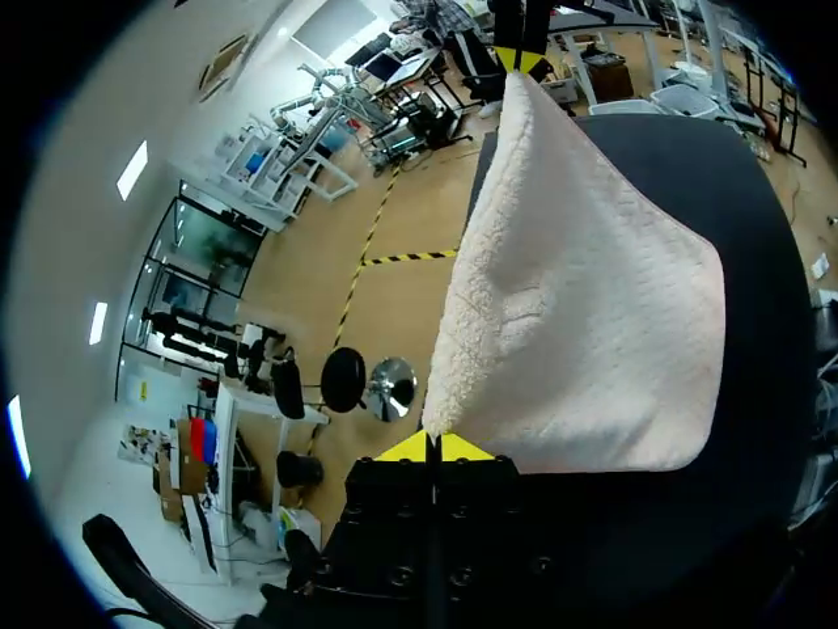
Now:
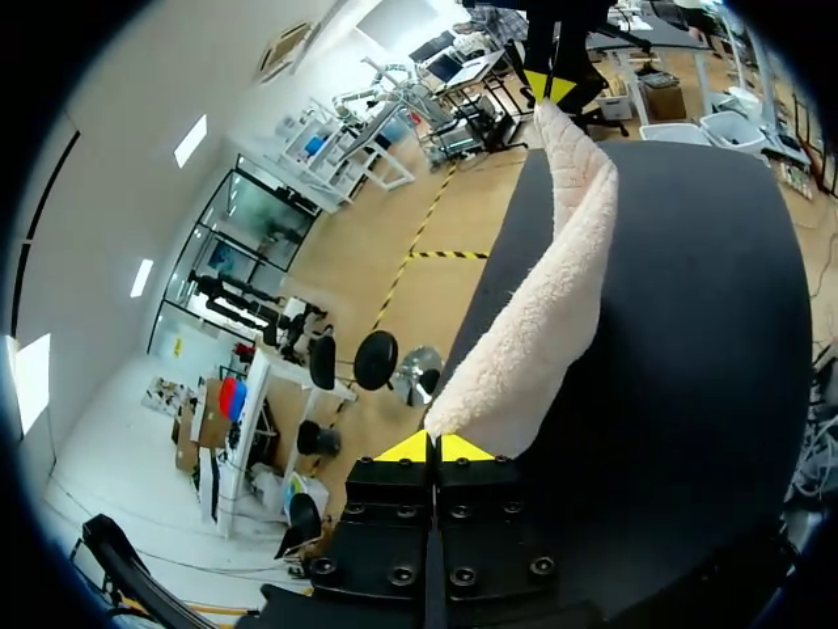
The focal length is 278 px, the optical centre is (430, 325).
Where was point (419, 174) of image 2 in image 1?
[363, 180]
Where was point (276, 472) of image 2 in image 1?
[263, 508]
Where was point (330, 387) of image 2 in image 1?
[300, 414]
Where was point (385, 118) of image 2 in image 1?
[324, 126]
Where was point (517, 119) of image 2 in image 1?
[459, 113]
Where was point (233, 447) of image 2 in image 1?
[215, 491]
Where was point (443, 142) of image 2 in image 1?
[385, 143]
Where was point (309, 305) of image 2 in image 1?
[266, 330]
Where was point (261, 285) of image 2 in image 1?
[216, 314]
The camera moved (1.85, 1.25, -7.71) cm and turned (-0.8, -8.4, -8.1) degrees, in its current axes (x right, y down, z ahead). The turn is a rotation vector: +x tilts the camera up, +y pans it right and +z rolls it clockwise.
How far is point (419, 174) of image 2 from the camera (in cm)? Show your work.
In image 1: (363, 180)
Lens distortion: too large to triangulate
Depth by eye ~ 260.4 cm
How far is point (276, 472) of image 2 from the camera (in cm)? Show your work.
In image 1: (263, 508)
Lens distortion: too large to triangulate
Depth by eye ~ 195.6 cm
